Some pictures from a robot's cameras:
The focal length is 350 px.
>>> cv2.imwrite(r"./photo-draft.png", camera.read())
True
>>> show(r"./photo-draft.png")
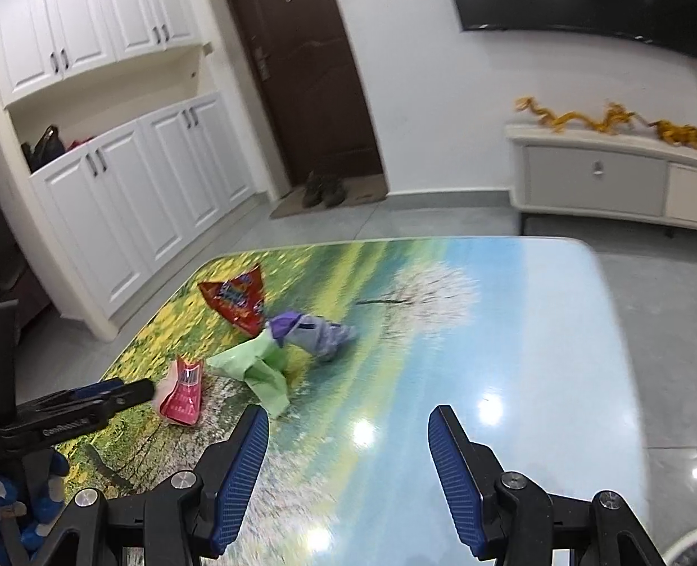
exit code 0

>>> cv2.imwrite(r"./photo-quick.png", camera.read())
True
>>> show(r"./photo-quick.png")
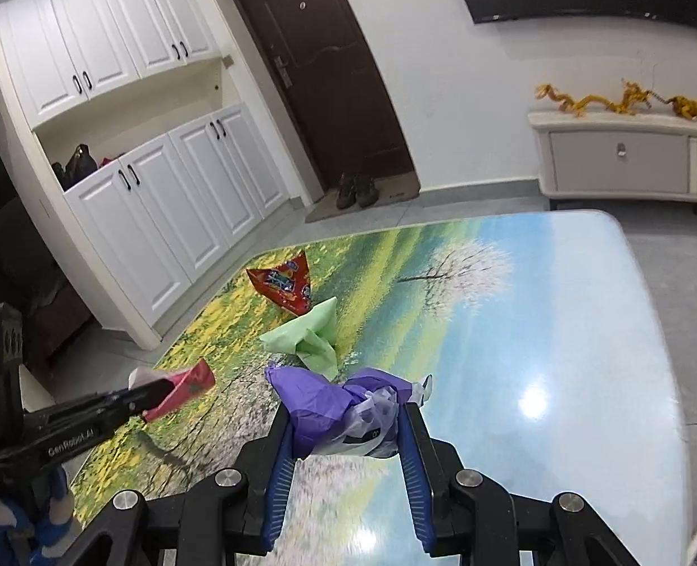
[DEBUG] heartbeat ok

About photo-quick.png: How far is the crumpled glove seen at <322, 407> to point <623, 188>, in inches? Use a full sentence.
The real-world distance between the crumpled glove seen at <322, 407> and point <623, 188> is approximately 54.4 in.
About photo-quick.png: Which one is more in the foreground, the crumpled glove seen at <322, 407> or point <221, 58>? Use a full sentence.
Measured from the camera, the closer of the crumpled glove seen at <322, 407> and point <221, 58> is the crumpled glove seen at <322, 407>.
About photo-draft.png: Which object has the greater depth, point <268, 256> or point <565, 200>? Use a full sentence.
Ranking point <268, 256> and point <565, 200> by depth, the farther comes out as point <565, 200>.
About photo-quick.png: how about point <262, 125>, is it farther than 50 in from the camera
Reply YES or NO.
YES
